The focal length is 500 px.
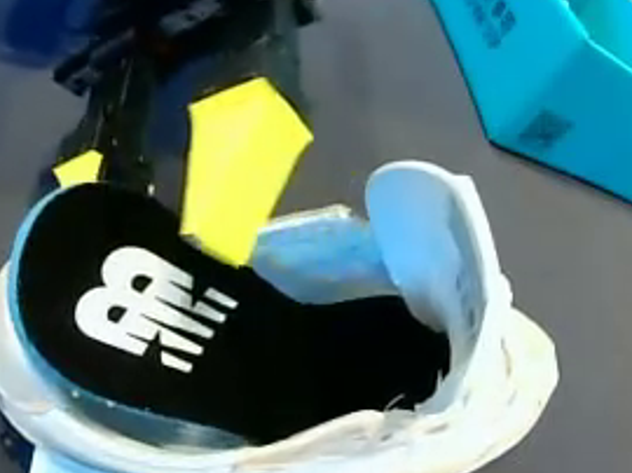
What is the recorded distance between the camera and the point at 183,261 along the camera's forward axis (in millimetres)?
123

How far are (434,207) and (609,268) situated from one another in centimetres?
38.7

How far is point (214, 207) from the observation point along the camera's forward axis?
0.374 ft

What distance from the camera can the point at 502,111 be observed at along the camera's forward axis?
416 millimetres

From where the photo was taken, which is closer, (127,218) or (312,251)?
(127,218)

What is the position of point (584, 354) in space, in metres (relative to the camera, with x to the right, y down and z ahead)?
(0.219, 0.084, 0.348)

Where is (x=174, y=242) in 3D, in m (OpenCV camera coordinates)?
(-0.036, 0.001, 0.122)

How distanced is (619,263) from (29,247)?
0.500 meters

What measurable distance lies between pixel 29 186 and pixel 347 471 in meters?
0.232

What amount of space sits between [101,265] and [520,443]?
29.0 centimetres

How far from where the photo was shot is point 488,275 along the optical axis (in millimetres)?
112

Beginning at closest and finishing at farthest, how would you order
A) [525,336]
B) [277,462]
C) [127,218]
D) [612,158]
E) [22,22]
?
1. [127,218]
2. [277,462]
3. [525,336]
4. [22,22]
5. [612,158]

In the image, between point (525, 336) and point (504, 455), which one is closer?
point (525, 336)

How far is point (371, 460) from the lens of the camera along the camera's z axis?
0.591ft

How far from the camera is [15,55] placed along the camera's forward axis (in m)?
0.301

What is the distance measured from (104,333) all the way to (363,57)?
38.4 cm

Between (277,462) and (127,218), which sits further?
(277,462)

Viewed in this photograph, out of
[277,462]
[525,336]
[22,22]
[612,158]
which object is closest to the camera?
[277,462]

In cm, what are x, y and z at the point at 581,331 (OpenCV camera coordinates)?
(22.1, 6.7, 35.9)

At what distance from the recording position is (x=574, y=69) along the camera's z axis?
1.134 feet

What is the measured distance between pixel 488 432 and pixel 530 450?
108mm

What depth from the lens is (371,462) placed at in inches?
7.13

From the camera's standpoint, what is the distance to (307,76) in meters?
0.383
